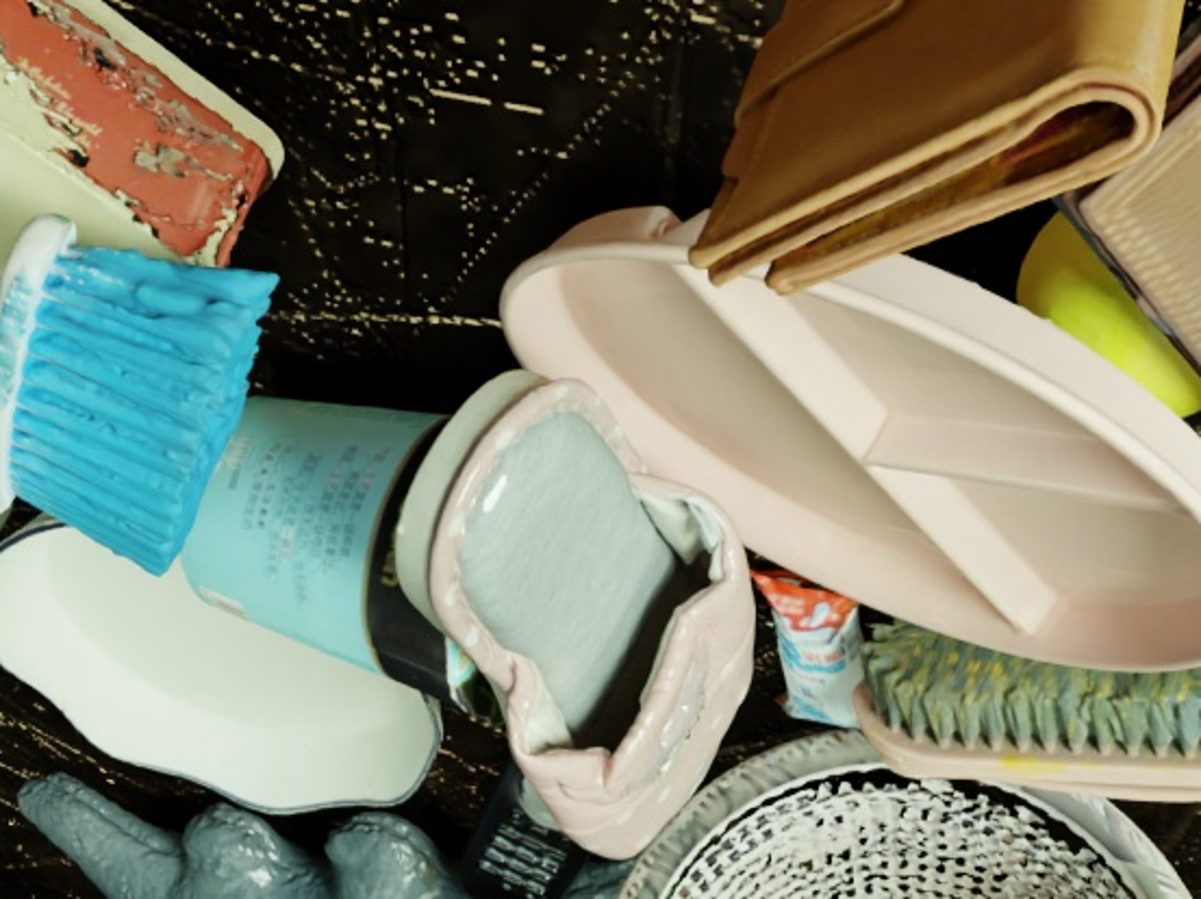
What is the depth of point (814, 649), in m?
0.72
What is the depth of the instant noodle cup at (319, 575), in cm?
70.0
